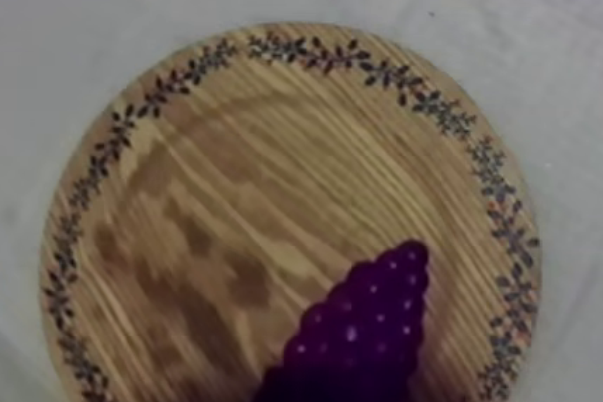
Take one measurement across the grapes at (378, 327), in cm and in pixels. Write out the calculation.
Actual size ≈ 6.5 cm
Endpoints: (325, 298), (418, 350)
Size in the image = √((418 − 325)² + (350 − 298)²) = 107 px
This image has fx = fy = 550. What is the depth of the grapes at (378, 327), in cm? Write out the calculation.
Distance from the camera = focal length × actual size / size in the image = 550 × 6.5 / 107 = 33.4 cm
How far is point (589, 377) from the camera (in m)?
0.293
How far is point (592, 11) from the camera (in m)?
0.316
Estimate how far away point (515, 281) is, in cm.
30.7
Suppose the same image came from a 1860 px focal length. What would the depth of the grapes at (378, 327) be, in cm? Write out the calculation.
Distance from the camera = focal length × actual size / size in the image = 1860 × 6.5 / 107 = 113.0 cm
